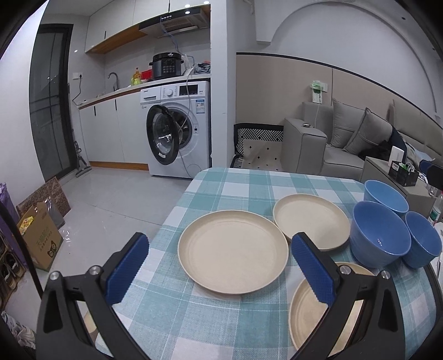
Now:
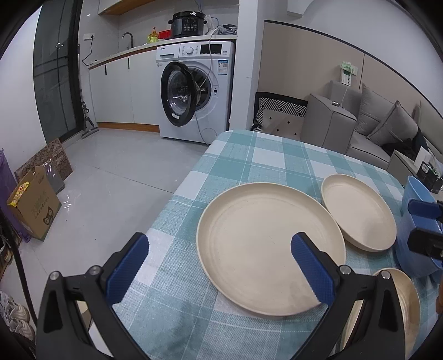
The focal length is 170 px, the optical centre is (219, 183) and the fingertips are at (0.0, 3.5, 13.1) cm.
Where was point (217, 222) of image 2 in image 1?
[193, 240]
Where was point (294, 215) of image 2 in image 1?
[250, 231]
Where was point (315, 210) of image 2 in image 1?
[266, 226]
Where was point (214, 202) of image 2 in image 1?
[190, 226]
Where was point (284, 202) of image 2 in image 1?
[243, 222]
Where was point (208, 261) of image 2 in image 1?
[187, 264]
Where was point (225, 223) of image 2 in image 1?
[198, 240]
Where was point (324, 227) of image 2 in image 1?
[273, 237]
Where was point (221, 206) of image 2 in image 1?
[195, 229]
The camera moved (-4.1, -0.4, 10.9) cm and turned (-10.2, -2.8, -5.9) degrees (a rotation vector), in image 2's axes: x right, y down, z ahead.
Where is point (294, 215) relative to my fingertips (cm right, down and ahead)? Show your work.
In image 1: (250, 231)
Lens distortion: too large to triangulate
Estimated depth ≈ 23.9 cm
Right of the camera ≈ 11.4 cm
Down from the camera ≈ 4.9 cm
From the fingertips = (right, down, depth) - fingertips = (11.4, 4.9, 23.9) - (0.0, 3.5, 13.1) = (11.4, 1.4, 10.8) cm
Between the fingers? no
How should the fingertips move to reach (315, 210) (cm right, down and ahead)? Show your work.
In image 1: (266, 226)
Lens distortion: too large to triangulate
Estimated depth ≈ 23.0 cm
Right of the camera ≈ 14.7 cm
Down from the camera ≈ 4.1 cm
From the fingertips = (right, down, depth) - fingertips = (14.7, 4.1, 23.0) - (0.0, 3.5, 13.1) = (14.7, 0.6, 9.9) cm
Between the fingers? no
